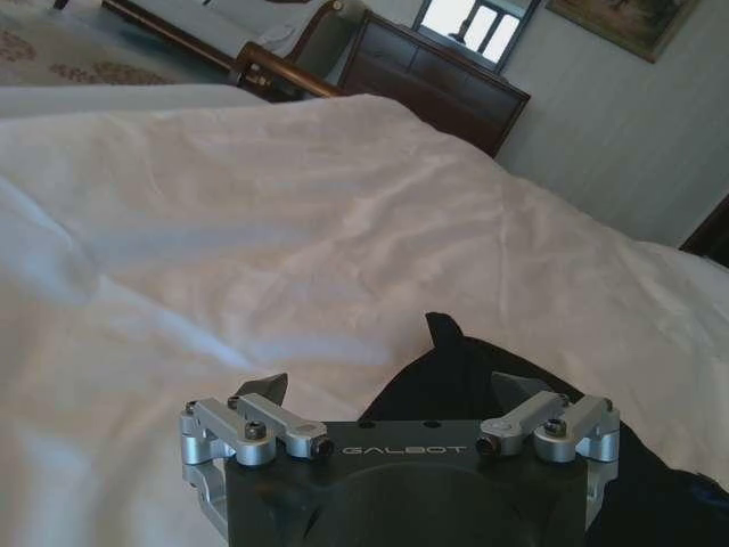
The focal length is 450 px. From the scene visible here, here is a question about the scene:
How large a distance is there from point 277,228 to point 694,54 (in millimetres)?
3482

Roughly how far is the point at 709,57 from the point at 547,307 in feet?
10.69

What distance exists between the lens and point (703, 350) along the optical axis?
0.72 metres

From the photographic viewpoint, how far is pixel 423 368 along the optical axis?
30.8 cm

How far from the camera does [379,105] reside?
1.31m

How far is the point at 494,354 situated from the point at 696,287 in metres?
1.09

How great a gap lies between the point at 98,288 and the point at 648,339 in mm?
697

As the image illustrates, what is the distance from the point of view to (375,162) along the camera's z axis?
2.549 ft

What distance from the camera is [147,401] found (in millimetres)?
229

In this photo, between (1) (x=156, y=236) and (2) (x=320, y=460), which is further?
(1) (x=156, y=236)

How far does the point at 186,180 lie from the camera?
396mm

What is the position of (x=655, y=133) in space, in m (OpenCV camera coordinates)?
(1.958, -0.985, 3.017)

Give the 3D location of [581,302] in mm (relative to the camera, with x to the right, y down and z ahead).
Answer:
(314, 34, 653)

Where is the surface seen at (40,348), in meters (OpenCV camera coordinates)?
(-0.164, 0.035, 0.224)

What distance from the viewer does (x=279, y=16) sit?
3136 millimetres

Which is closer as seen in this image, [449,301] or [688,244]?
[449,301]

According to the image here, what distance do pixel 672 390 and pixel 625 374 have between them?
0.298 ft

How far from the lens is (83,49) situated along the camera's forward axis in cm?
243.1

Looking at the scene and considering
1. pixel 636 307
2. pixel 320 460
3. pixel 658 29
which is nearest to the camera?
pixel 320 460

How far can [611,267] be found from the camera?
940 millimetres

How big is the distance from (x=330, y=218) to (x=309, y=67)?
267.1 cm

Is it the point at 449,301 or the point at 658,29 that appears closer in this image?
the point at 449,301

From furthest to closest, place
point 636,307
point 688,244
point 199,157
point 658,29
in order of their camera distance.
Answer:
point 688,244, point 658,29, point 636,307, point 199,157
